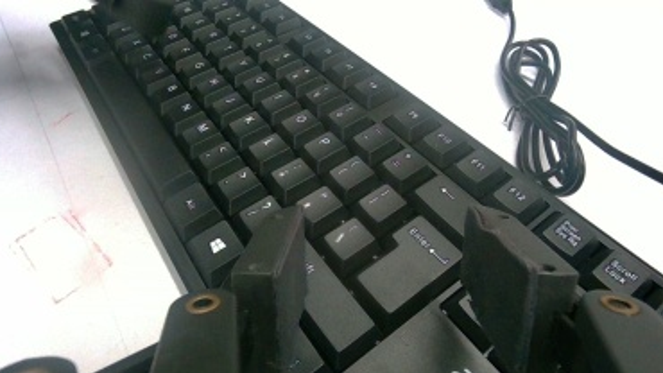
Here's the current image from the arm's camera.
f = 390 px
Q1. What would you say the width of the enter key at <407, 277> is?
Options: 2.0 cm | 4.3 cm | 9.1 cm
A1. 2.0 cm

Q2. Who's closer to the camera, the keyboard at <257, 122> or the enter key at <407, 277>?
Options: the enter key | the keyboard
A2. the enter key

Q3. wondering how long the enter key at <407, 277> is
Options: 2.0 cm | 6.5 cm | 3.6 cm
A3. 3.6 cm

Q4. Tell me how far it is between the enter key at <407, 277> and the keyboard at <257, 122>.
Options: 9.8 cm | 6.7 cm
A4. 9.8 cm

